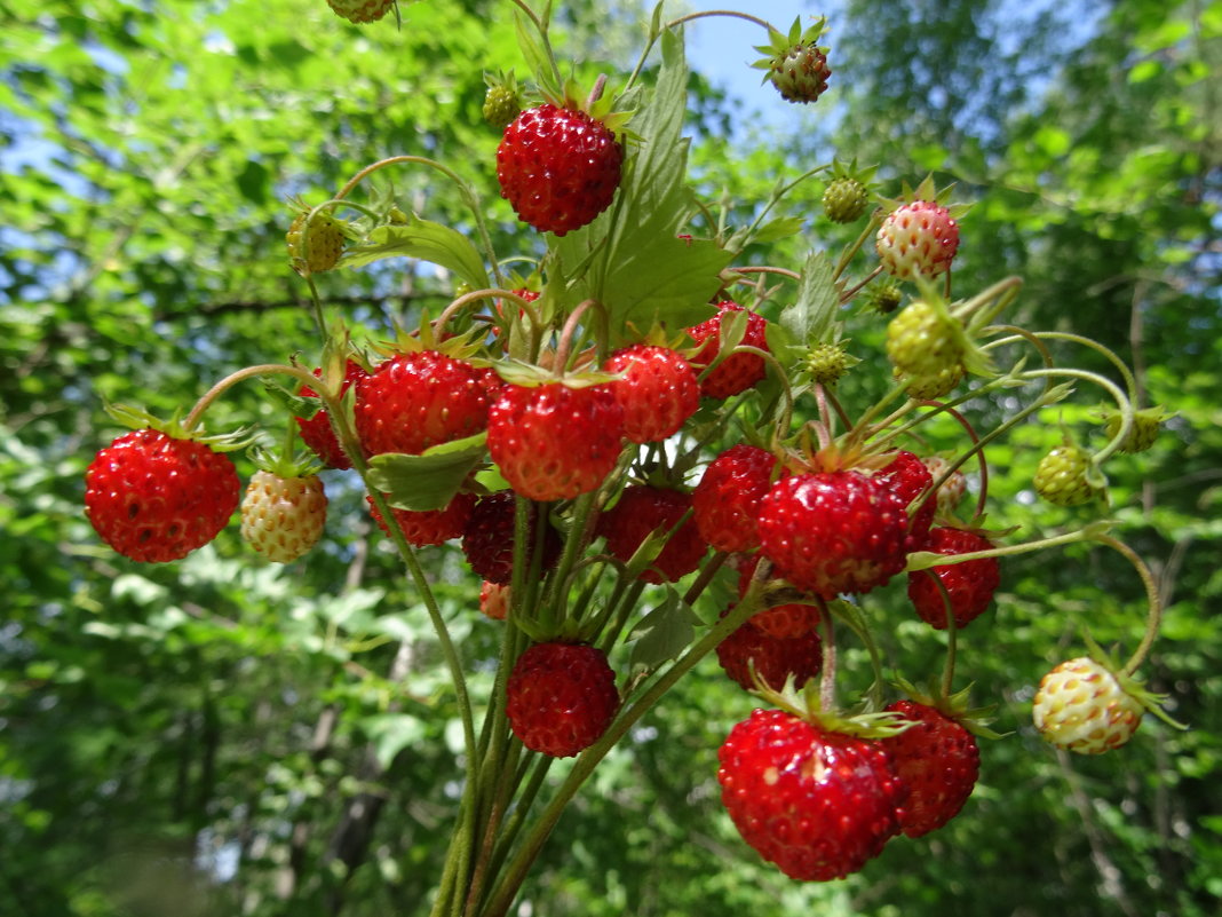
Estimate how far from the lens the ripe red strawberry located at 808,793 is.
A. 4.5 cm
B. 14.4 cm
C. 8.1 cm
C. 8.1 cm
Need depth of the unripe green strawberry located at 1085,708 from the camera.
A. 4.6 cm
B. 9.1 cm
B. 9.1 cm
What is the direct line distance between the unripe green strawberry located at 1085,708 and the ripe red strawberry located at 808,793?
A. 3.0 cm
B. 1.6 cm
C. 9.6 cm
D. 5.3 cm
A. 3.0 cm
